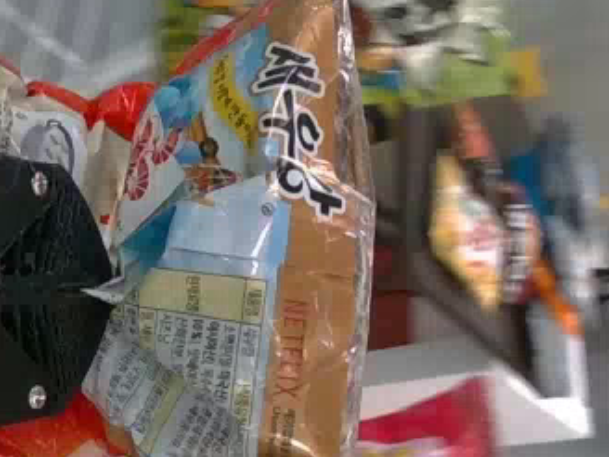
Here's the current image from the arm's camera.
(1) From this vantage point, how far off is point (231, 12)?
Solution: 45.0 cm.
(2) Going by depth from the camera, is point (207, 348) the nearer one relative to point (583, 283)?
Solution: Yes.
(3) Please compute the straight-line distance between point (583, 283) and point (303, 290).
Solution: 160.9 cm.
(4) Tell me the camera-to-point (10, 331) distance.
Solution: 13.6 cm.
